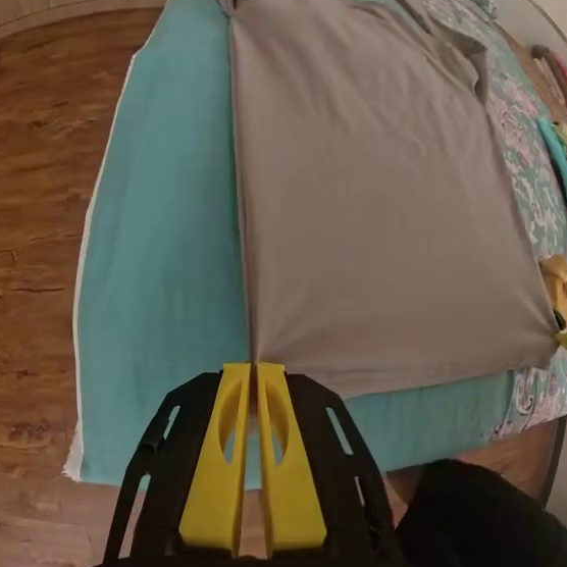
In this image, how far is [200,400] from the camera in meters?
0.09

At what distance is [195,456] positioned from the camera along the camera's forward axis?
0.07 metres

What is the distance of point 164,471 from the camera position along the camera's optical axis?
6.1 centimetres

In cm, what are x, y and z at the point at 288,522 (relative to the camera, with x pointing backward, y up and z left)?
(-5.1, -5.5, -0.2)

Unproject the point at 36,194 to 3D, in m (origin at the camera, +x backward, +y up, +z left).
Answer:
(-0.674, 0.330, 0.723)

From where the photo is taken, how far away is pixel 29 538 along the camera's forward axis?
0.44 m

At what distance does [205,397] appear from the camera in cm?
9.2

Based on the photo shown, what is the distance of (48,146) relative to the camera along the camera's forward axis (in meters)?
0.68

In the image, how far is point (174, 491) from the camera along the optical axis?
56 millimetres

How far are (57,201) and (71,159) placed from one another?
5.85 inches

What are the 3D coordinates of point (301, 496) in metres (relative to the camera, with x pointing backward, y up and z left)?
(-0.059, -0.053, -0.005)

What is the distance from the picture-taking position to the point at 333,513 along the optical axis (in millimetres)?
54

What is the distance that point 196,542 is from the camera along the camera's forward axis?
4.5cm

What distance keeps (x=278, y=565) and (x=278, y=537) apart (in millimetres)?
11
